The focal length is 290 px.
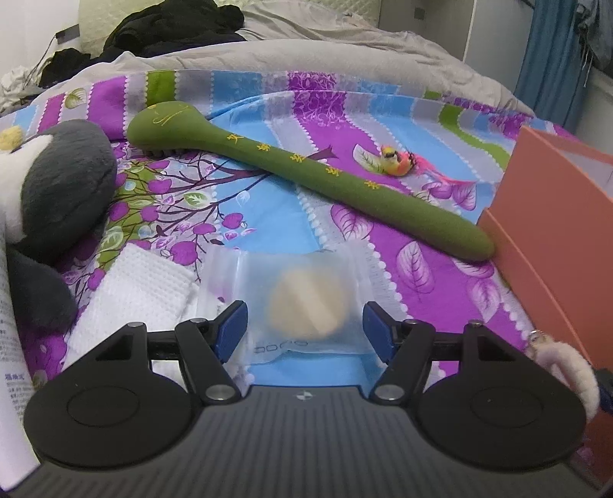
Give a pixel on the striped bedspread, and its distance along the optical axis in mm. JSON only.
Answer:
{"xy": [421, 306], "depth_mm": 188}

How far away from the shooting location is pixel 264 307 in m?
0.16

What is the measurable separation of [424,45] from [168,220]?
3.649 ft

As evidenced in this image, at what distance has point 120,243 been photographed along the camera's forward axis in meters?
0.19

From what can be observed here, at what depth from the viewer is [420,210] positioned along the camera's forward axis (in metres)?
0.23

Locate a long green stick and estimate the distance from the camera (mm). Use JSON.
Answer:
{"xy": [307, 164], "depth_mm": 254}

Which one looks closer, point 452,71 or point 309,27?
point 452,71

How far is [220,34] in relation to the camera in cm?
58.6

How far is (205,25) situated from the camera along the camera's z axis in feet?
1.89

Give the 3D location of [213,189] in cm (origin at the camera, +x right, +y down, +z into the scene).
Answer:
(-8.9, -4.8, 26.2)

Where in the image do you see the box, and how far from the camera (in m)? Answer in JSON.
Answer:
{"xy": [551, 214], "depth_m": 0.151}

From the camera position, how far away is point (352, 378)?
145 mm

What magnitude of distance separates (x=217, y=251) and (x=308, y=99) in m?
0.29

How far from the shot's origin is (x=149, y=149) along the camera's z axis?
300 mm

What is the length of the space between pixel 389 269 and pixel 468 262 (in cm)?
7.5

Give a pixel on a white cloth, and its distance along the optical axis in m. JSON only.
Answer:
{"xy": [137, 295], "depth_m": 0.156}

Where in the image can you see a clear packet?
(307, 303)

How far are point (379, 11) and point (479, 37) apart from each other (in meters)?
0.67

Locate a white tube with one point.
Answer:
(10,363)

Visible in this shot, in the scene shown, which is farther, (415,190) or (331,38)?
(331,38)

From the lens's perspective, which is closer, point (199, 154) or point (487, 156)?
point (199, 154)

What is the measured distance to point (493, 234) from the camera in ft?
0.71

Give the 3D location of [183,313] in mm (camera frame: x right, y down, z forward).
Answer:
(-72, 44, 155)
